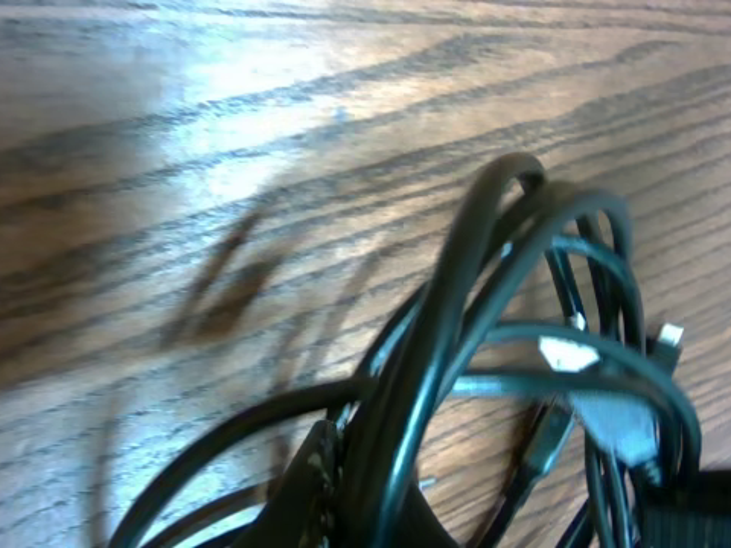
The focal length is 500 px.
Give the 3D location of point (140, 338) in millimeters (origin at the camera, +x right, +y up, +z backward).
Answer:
(-47, -14, -103)

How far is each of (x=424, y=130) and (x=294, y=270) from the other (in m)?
0.048

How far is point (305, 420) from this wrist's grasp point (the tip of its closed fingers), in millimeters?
35

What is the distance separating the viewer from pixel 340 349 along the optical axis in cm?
12.7

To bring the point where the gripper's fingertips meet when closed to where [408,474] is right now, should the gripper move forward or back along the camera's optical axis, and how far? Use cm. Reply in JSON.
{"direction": "back", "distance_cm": 2.7}

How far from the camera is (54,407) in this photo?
9.7 centimetres

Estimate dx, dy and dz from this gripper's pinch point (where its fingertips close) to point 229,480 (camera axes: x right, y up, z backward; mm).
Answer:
(-31, -16, -24)

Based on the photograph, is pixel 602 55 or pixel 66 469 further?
pixel 602 55

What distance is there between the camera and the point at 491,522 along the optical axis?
0.172m

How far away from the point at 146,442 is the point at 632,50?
17.9 cm

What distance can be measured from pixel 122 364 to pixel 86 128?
1.87 inches

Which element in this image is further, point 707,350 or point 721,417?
point 721,417

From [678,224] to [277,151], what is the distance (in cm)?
16.1

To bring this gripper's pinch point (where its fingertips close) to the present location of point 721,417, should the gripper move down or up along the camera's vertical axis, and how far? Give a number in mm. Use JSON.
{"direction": "down", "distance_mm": 36}

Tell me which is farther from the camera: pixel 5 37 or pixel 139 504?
pixel 139 504

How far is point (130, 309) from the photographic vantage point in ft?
0.330

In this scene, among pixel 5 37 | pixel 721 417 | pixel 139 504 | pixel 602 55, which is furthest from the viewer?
pixel 721 417

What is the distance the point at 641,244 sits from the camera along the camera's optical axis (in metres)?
0.181

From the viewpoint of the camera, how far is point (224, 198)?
10.5 cm

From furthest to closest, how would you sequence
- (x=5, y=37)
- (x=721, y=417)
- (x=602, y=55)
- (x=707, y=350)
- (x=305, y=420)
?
1. (x=721, y=417)
2. (x=707, y=350)
3. (x=602, y=55)
4. (x=305, y=420)
5. (x=5, y=37)

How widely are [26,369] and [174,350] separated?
2.7cm

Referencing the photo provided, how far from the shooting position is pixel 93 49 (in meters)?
0.088

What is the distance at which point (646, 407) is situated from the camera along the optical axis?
132mm

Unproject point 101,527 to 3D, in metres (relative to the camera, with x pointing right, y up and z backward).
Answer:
(-0.058, -0.056, -0.107)

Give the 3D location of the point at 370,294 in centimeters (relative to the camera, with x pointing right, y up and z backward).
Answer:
(0.1, -0.5, -12.8)

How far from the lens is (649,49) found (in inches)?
6.34

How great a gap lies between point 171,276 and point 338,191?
43mm
